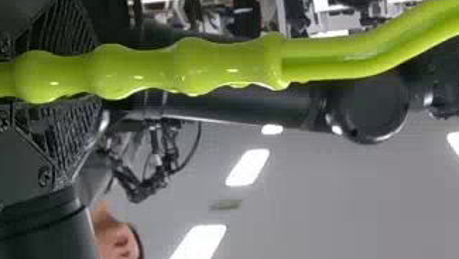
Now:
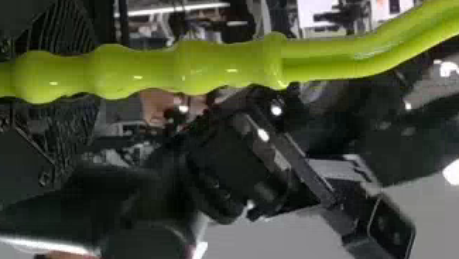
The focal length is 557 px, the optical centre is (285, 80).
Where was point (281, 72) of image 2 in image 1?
moved
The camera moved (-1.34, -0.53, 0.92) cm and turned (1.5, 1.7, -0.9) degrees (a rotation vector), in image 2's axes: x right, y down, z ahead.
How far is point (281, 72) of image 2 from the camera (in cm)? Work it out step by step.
Same point in image 1: it moved, so can't triangulate
Estimated depth: about 14.3 cm
